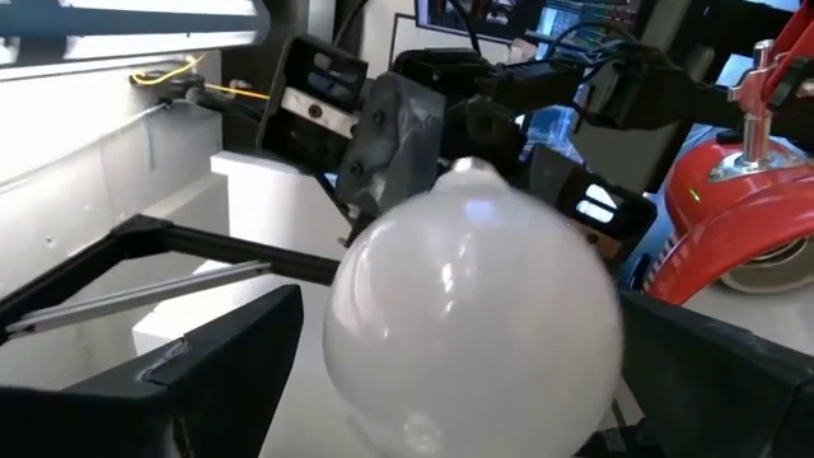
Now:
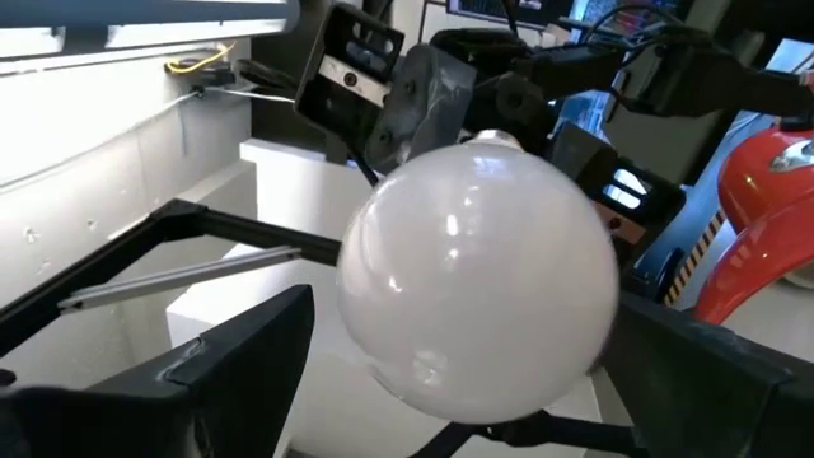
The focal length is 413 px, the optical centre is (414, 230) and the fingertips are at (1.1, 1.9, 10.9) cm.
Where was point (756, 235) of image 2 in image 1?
[696, 239]
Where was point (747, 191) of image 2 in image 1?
[688, 199]
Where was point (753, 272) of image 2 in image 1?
[694, 273]
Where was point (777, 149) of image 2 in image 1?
[714, 161]
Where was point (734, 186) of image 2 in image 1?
[678, 195]
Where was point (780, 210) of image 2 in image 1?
[717, 216]
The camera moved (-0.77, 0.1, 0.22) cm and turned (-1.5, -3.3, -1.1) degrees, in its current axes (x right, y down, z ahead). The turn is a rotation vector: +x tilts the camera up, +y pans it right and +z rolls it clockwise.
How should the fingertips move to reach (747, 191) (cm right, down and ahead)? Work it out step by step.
Match in image 1: (688, 199)
Lens distortion: small
Corrected for the turn = (688, 199) rotated by (1.5, 3.3, 1.1) degrees = (725, 192)
Shift in x = 725 - 747 = -22 px
Pixels from centre = 725 - 414 = 311 px
Depth = (focal length × move right - pixels from centre × move ahead) / shift = (413 × (-0.77) - 311 × 0.22) / (-22) = (-318.01 - 68.42) / (-22) = -386.43 / (-22) = 17.6 cm
Right of the camera ≈ 14.4 cm
Down from the camera ≈ -1.7 cm
Offset = (right, down, depth) - fingertips = (14.4, -1.7, 17.6) - (1.1, 1.9, 10.9) = (13.3, -3.6, 6.7) cm
Between the fingers? no
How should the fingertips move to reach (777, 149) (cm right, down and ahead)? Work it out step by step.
Match in image 1: (714, 161)
Lens distortion: small
Corrected for the turn = (714, 161) rotated by (1.5, 3.3, 1.1) degrees = (755, 153)
Shift in x = 755 - 777 = -22 px
Pixels from centre = 755 - 414 = 341 px
Depth = (focal length × move right - pixels from centre × move ahead) / shift = (413 × (-0.77) - 341 × 0.22) / (-22) = (-318.01 - 75.02) / (-22) = -393.03 / (-22) = 17.9 cm
Right of the camera ≈ 15.9 cm
Down from the camera ≈ -3.6 cm
Offset = (right, down, depth) - fingertips = (15.9, -3.6, 17.9) - (1.1, 1.9, 10.9) = (14.8, -5.5, 7.0) cm
Between the fingers? no
